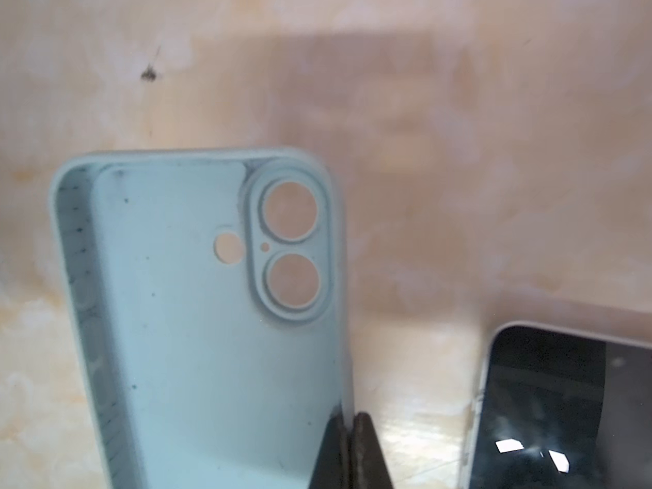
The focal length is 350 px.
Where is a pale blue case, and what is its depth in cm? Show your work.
Location: (220, 378)
Endpoints: (82, 362), (346, 348)
Span in pixels = √((346 - 82)² + (362 - 348)²) = 264 px
True span ≈ 7.5 cm
Depth = focal length · true span / span in pixels = 350 · 7.5 / 264 = 9.9 cm
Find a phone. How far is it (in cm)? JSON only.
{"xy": [585, 429], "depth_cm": 12.6}
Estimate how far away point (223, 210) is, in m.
0.09
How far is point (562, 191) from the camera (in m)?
0.13
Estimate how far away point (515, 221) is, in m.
0.13
